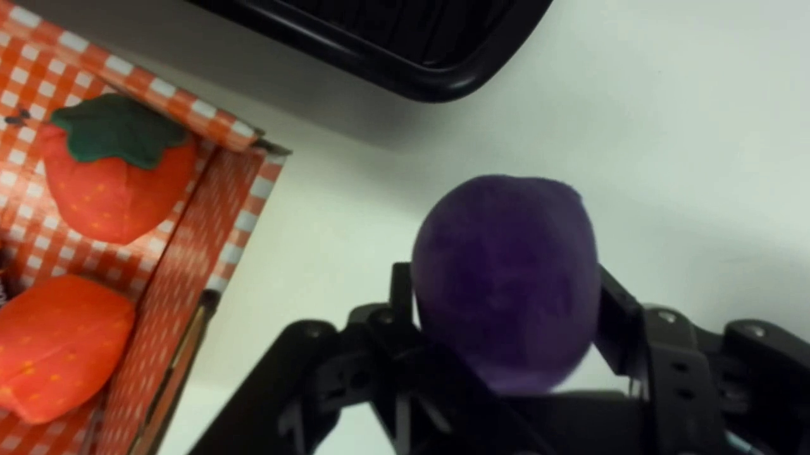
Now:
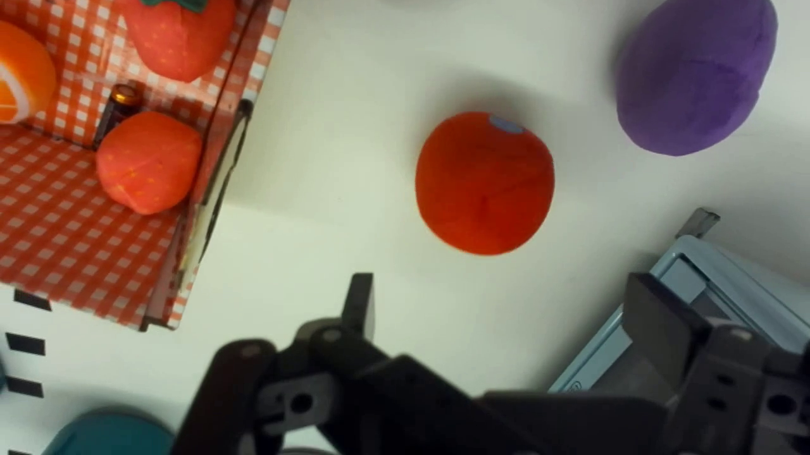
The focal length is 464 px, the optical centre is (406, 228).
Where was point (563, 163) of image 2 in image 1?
hidden
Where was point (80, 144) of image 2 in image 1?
out of view
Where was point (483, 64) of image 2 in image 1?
hidden
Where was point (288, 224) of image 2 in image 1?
hidden
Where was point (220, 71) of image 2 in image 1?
[167, 224]
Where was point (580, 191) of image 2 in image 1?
hidden
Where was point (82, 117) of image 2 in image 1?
out of view
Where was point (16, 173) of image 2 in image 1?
out of view
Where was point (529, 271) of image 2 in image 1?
hidden
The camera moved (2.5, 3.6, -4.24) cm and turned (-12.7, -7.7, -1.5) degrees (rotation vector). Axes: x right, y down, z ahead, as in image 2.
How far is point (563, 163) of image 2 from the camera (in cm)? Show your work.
Match in image 1: hidden, so can't triangulate
Depth by eye ≈ 29.4 cm
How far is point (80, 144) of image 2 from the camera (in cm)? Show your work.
Match in image 1: out of view, so can't triangulate
Depth by eye ≈ 28.1 cm
